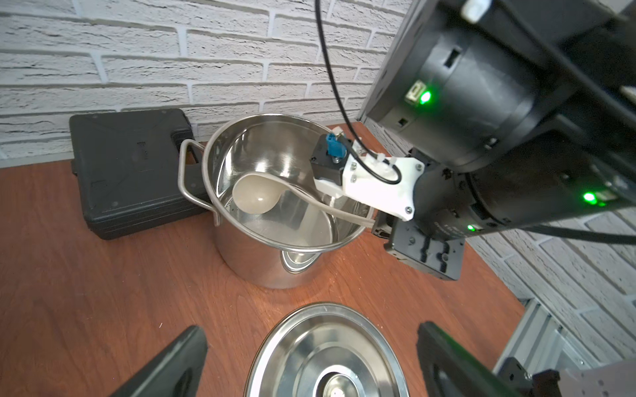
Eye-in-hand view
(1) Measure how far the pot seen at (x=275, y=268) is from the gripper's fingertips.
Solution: The gap between the jaw tips and the pot seen at (x=275, y=268) is about 9.4 in.
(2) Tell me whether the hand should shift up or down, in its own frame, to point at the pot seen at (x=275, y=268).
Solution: In the tool frame, pointing straight at the pot seen at (x=275, y=268) requires the gripper to move down.
